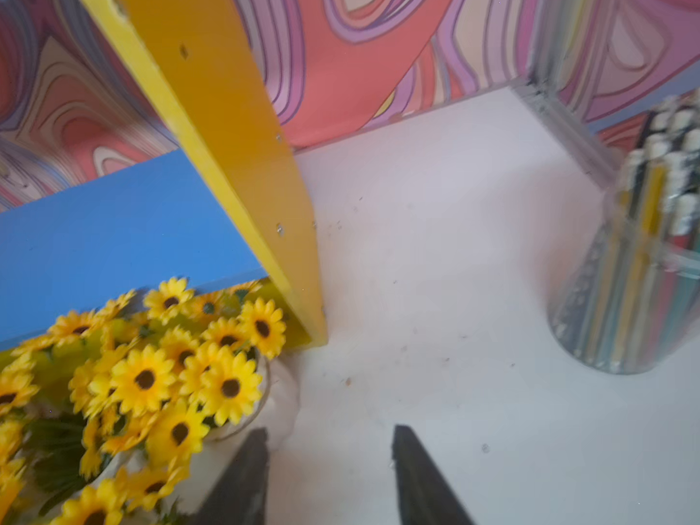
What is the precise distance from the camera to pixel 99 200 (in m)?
0.36

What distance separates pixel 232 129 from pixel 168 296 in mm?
131

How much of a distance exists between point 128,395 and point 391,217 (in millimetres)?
333

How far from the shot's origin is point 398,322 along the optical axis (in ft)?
1.15

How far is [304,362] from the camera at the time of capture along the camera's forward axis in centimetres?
35.0

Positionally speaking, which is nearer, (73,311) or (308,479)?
(73,311)

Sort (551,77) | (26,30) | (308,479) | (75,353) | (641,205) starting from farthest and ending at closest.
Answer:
1. (551,77)
2. (26,30)
3. (308,479)
4. (75,353)
5. (641,205)

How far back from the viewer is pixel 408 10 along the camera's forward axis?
18.70 inches

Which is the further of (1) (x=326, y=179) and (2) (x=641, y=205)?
(1) (x=326, y=179)

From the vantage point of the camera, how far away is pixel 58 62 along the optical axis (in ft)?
1.48

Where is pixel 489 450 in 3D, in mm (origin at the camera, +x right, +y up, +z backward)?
(113, -143, -273)

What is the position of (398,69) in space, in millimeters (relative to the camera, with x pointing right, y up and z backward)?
(76, 291, -529)

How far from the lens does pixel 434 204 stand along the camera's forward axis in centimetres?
43.1

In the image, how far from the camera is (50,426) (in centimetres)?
23.9

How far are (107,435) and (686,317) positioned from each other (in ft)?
1.28

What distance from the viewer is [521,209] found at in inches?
15.65

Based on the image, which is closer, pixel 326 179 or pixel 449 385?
pixel 449 385

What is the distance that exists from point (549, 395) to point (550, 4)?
509 mm

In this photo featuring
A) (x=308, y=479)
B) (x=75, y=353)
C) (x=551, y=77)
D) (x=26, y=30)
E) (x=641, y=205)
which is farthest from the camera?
(x=551, y=77)

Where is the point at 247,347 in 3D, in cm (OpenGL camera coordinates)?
(-7.8, -5.9, -24.1)

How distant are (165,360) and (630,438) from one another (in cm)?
34.7

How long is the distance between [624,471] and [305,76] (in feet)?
1.86

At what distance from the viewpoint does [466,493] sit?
0.26 metres
